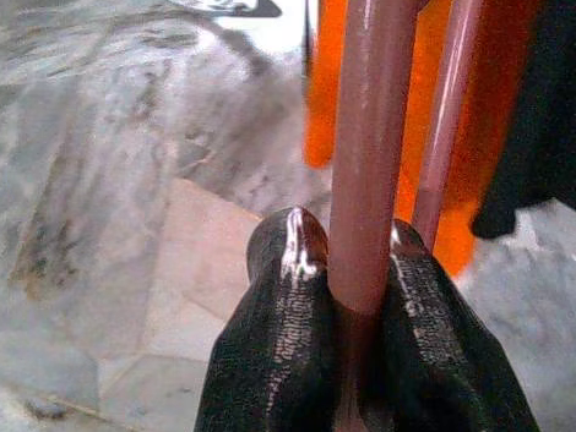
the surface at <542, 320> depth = 786 millimeters
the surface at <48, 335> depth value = 904 millimeters
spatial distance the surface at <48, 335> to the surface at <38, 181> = 406 millimeters
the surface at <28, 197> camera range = 1123 millimeters
